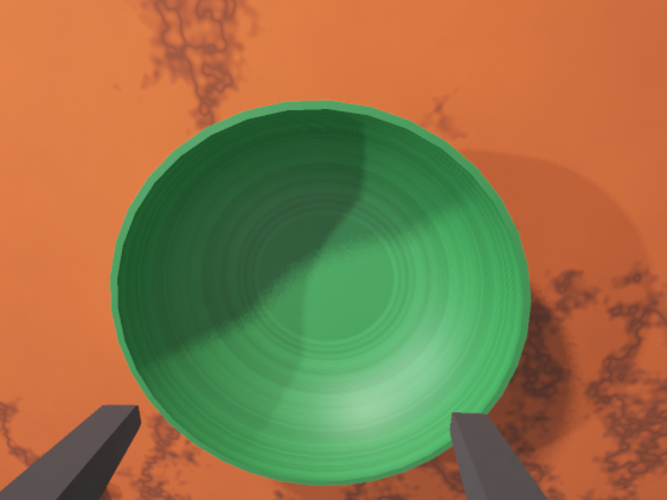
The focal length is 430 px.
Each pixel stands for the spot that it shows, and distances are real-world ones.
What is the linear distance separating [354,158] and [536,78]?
0.298 feet

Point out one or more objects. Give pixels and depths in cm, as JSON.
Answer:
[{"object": "bowl", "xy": [319, 292], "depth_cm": 22.9}]

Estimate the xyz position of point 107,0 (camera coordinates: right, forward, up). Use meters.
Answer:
(-0.099, 0.198, 0.110)

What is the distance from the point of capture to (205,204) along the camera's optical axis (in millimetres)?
199

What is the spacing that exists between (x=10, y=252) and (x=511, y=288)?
0.252 metres

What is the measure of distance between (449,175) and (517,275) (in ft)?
0.160

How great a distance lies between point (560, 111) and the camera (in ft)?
0.661

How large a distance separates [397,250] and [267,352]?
9.0 centimetres

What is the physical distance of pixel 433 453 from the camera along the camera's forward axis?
19.7cm

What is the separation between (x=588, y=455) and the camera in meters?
0.256

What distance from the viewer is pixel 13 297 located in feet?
0.795

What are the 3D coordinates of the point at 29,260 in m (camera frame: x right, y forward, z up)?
(-0.162, 0.235, -0.006)

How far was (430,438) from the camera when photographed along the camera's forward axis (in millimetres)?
203

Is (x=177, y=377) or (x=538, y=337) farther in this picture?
(x=538, y=337)

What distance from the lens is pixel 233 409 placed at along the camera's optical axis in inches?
8.67

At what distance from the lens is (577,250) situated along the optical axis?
0.220m
